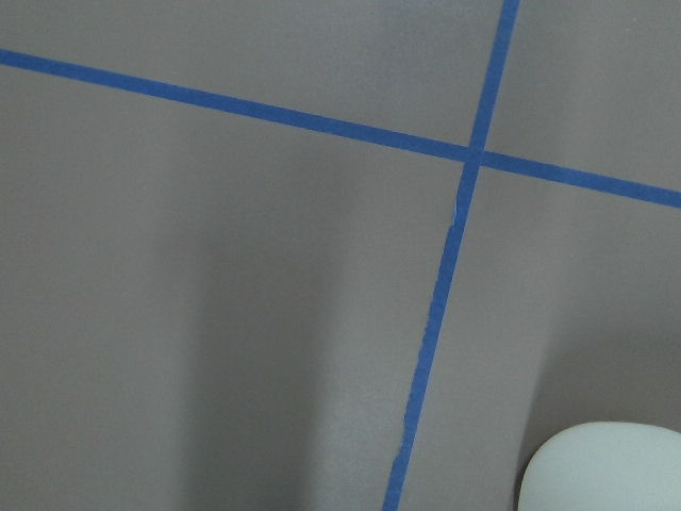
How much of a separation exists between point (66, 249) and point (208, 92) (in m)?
0.144

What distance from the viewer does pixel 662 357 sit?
317mm

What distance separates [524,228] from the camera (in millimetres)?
318

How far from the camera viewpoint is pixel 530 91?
0.313 metres

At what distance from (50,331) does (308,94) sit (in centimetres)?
24.0

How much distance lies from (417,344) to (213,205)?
164mm

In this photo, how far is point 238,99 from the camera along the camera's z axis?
32.4cm

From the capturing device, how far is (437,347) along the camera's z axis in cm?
32.5

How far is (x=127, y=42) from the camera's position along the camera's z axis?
1.071ft

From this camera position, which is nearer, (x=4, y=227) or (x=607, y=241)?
(x=607, y=241)

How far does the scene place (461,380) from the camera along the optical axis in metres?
0.326

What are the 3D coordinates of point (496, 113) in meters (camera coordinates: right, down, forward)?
(0.099, -0.090, 0.315)

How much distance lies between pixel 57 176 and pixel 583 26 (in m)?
0.358

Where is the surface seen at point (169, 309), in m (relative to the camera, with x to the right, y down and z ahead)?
(-0.117, 0.038, 0.334)

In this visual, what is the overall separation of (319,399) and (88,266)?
18.1 centimetres

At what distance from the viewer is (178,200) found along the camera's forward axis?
330 mm

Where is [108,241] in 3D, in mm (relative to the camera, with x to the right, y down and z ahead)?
(-159, -9, 334)

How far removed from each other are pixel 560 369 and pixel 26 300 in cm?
36.4

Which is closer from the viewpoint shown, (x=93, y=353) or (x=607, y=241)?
(x=607, y=241)

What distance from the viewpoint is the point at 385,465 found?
1.087ft
